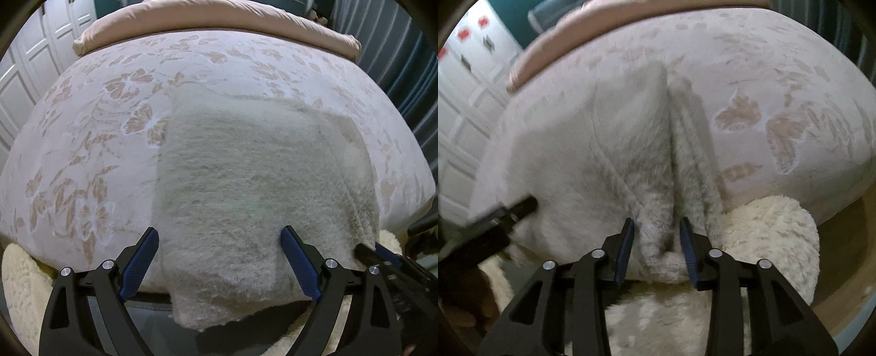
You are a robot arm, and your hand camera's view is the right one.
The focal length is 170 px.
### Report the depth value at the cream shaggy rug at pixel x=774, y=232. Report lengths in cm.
That's 12.1 cm.

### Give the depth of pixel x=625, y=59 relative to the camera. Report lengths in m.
It's about 0.359 m away.

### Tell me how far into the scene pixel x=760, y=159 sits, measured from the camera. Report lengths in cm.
It's about 16.5 cm away.

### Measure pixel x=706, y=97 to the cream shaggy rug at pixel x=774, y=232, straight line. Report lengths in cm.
Straight line: 20.1 cm.

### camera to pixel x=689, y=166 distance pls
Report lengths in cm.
Pixel x=689, y=166 sits about 13.7 cm away.

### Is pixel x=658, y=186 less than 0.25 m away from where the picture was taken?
yes

